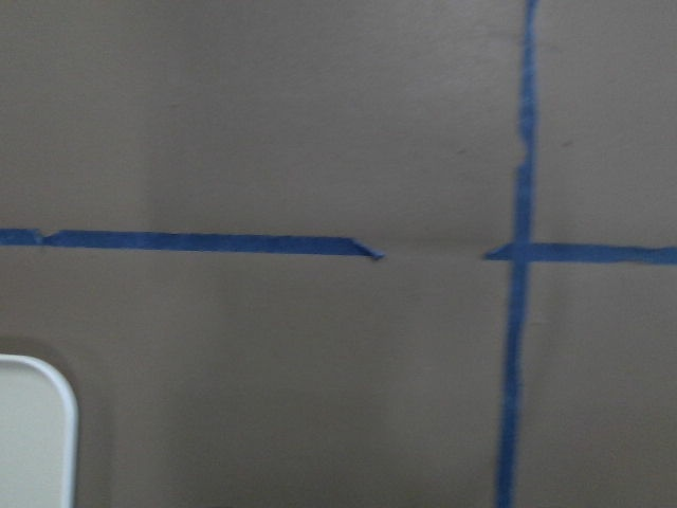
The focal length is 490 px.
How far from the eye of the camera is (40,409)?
0.305 metres

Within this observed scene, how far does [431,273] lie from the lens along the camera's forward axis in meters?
0.312

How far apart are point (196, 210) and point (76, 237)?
76mm

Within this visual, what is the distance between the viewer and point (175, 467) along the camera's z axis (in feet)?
1.025

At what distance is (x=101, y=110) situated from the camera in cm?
30.0

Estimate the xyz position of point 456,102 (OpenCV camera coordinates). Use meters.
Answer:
(0.074, -0.095, 0.309)

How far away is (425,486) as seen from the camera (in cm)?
31.6

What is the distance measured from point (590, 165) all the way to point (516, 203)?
2.13 inches

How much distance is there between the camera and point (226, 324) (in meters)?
0.310

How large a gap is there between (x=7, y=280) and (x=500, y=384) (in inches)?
12.49

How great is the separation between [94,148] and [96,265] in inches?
2.83

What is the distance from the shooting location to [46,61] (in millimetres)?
298

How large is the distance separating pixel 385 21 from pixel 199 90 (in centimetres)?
12.3

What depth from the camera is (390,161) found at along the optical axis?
309 millimetres

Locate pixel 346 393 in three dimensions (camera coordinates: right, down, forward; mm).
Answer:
(4, 91, 315)

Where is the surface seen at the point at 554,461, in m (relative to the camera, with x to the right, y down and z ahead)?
(0.140, 0.136, 0.317)

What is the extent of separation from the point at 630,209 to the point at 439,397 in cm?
17.3

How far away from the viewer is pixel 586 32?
0.309m
